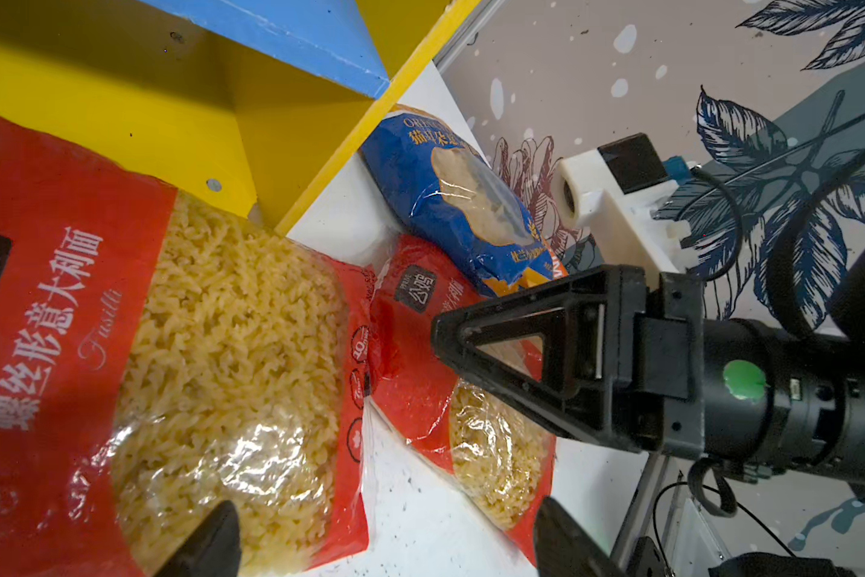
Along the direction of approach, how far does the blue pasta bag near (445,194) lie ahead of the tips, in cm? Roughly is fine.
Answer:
31 cm
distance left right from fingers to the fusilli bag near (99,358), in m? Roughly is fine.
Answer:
left 0.11 m
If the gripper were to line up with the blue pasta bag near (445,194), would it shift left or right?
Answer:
right
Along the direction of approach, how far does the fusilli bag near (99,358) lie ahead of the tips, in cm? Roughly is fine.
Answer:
7 cm
